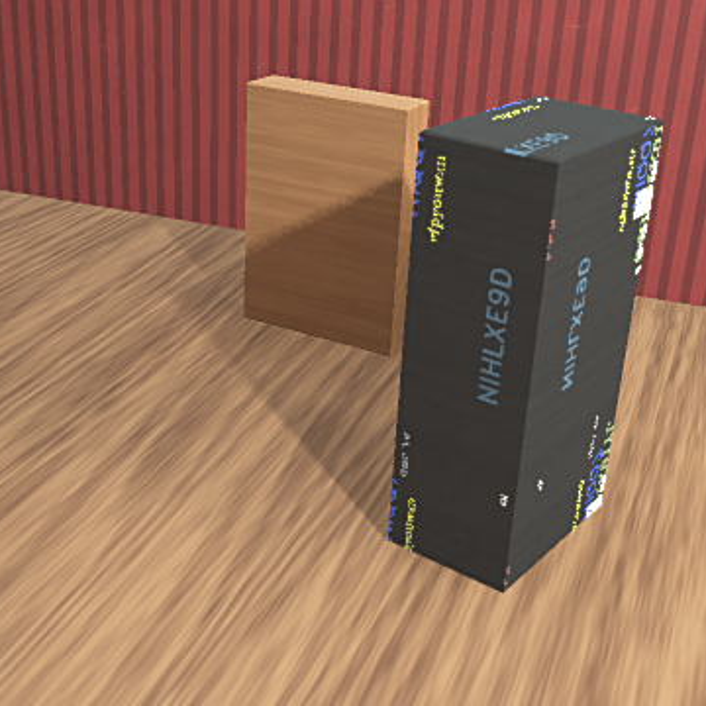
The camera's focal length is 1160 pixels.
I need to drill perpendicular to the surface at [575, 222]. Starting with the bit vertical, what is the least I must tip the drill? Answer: 90°
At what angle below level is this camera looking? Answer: 25°
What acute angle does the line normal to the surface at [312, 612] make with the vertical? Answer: 0°
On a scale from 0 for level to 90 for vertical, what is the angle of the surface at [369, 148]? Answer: 90°
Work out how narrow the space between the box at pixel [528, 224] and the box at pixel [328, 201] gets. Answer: 102 mm
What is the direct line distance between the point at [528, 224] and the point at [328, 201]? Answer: 208 mm
